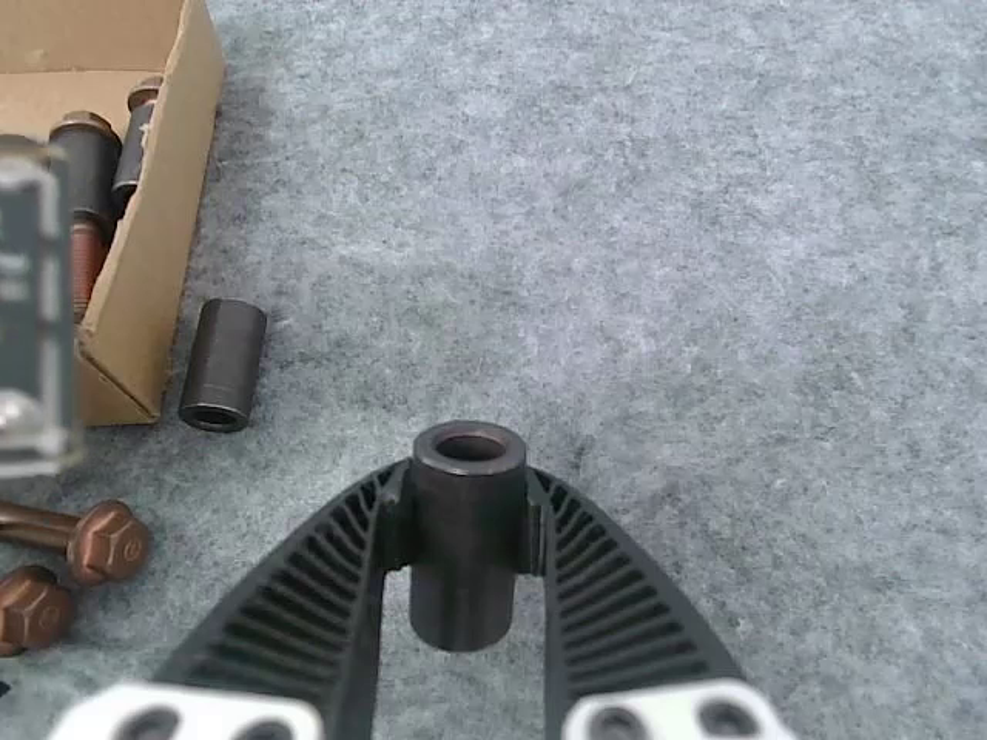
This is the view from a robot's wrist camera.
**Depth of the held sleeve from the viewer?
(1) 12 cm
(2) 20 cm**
(1)

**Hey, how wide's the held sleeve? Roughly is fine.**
2 cm

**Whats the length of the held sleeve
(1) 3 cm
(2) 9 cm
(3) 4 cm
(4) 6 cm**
(3)

